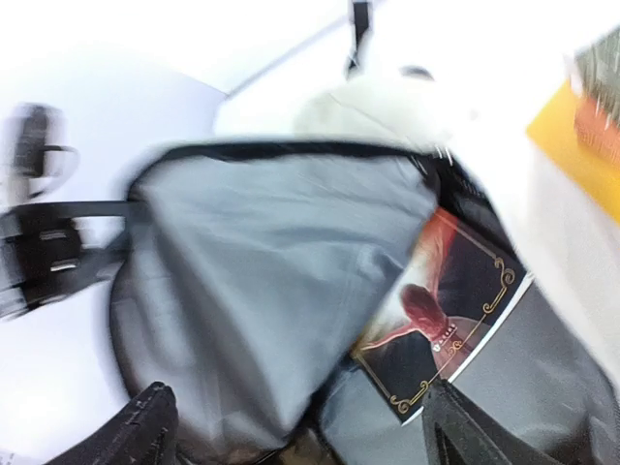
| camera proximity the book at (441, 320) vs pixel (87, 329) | book at (441, 320) |
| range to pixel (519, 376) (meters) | 0.187 |
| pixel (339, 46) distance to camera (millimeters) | 450 |
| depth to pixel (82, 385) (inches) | 19.9 |
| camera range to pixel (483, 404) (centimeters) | 19.9 |
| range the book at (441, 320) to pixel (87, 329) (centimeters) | 60.5 |
